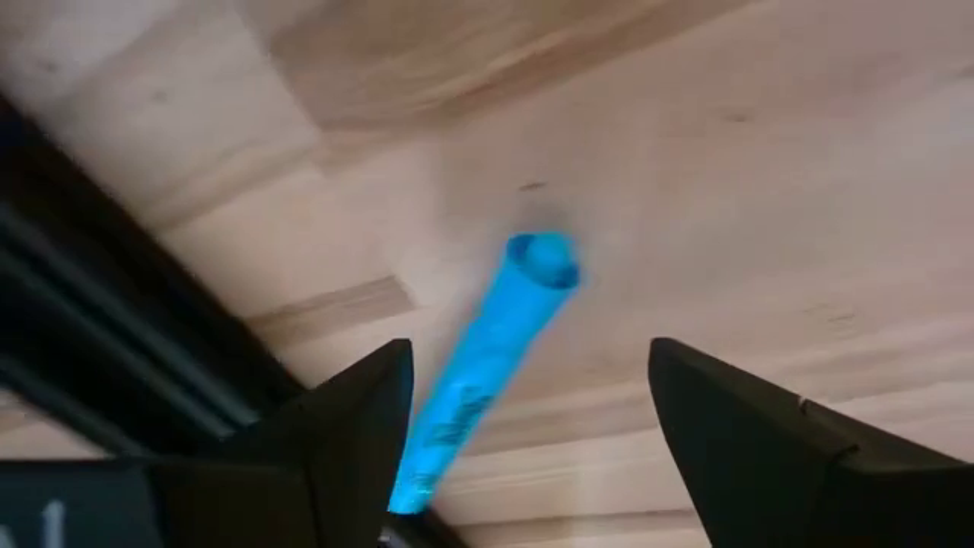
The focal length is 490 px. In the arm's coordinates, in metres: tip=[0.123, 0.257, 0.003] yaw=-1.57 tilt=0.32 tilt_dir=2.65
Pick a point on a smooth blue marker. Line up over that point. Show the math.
Smooth blue marker: at (493, 343)
Where the gripper would land: (538, 347)
Error right in the image ≈ -0.010 m
Error up in the image ≈ 0.001 m
Image right, in the arm's axes = (cos(yaw), sin(yaw)) = (cos(-1.57), sin(-1.57)) = (0.001, -1.000)
Image up, in the arm's axes = (-sin(yaw), cos(yaw)) = (1.000, 0.001)
Move = error right * image right + error up * image up = -0.010 * (0.001, -1.000) + 0.001 * (1.000, 0.001) = (0.001, 0.010) m
Goal = tip + move = (0.123, 0.257) + (0.001, 0.010) = (0.124, 0.267) m
Distance to move = sqrt(0.001^2 + 0.010^2) = 0.010 m
Lined up before the move (within 0.02 m)? 0.010 < 0.02, so yes
